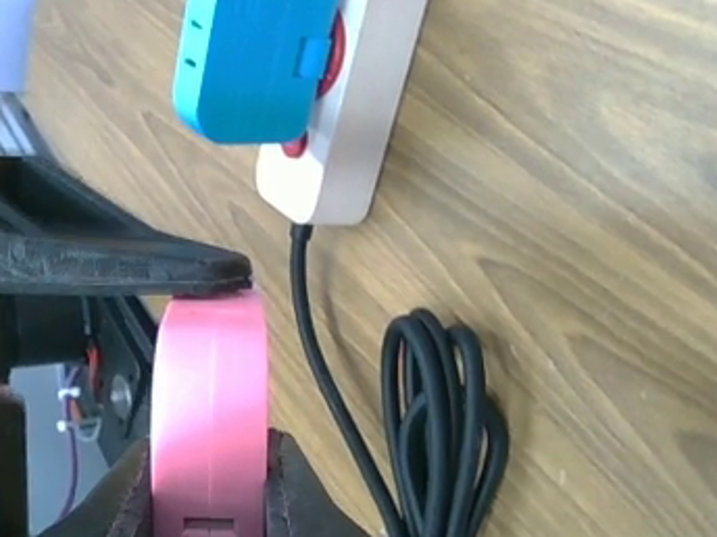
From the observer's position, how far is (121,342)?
1.786 feet

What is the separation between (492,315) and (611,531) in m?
0.081

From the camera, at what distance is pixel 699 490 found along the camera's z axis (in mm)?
240

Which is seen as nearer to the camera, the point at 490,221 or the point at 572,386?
the point at 572,386

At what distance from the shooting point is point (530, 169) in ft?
0.927

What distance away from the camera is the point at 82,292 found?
0.139m

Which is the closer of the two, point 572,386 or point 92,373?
point 572,386

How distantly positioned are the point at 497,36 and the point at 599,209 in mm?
71

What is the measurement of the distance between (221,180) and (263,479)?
0.340m

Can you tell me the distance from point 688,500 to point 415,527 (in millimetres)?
100

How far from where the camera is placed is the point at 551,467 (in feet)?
0.916

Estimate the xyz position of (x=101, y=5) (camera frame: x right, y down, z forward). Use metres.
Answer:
(-0.175, -0.179, 0.556)

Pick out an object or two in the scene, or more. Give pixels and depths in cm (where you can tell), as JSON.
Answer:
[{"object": "coiled black cable", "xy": [440, 442]}, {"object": "white power strip", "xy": [392, 26], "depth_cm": 30.7}, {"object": "wooden table", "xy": [701, 254], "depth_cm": 23.9}, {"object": "pink plug", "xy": [209, 369], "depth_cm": 11.8}, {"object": "blue adapter", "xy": [253, 42], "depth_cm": 28.6}]

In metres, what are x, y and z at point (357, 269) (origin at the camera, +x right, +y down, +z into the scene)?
(-0.001, 0.001, 0.354)

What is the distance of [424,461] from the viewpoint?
31.0 cm

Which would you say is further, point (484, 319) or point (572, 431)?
point (484, 319)

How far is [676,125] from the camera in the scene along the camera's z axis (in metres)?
0.244

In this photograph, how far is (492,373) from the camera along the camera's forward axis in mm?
297
